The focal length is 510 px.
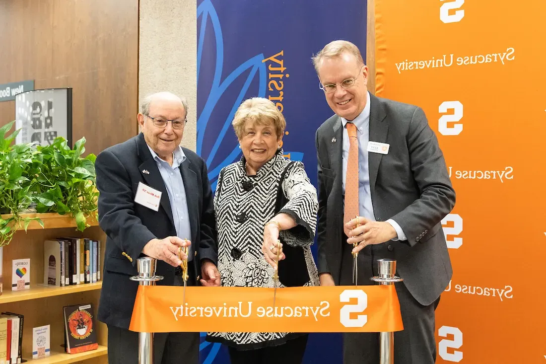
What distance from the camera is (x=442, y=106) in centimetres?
310

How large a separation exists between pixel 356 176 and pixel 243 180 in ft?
1.64

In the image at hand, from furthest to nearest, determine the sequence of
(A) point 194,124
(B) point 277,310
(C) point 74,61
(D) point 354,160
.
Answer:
(C) point 74,61 → (A) point 194,124 → (D) point 354,160 → (B) point 277,310

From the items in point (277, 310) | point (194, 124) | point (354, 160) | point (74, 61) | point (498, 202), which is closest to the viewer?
point (277, 310)

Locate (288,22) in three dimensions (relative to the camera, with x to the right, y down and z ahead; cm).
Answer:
(10, -102, 326)

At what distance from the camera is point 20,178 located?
2939mm

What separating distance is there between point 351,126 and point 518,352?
173 centimetres

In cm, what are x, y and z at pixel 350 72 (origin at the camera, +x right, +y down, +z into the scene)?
(31, -44, 206)

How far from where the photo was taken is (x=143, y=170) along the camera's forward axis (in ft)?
7.11

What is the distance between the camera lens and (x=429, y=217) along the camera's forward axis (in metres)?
1.92

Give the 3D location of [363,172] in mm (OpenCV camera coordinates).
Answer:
(375, -39, 2111)

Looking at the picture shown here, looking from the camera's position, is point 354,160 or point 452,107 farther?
point 452,107

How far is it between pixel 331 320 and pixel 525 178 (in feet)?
5.76

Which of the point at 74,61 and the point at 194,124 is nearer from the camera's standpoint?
the point at 194,124

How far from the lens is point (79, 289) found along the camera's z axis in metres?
3.31

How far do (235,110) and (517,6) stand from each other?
179 centimetres

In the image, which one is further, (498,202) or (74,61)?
(74,61)

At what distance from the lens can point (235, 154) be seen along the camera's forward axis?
3.42m

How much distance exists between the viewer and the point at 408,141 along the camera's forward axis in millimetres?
2070

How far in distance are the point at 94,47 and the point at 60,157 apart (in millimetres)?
2544

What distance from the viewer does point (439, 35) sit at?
308 centimetres

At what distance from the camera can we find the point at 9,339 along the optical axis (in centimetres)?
306

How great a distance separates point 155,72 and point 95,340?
212 centimetres
